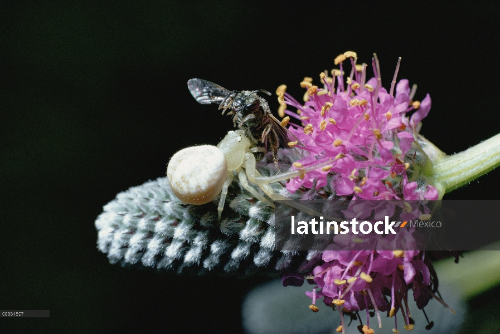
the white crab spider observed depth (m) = 0.057
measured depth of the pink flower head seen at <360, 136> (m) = 0.056
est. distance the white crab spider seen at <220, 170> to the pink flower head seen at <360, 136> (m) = 0.014
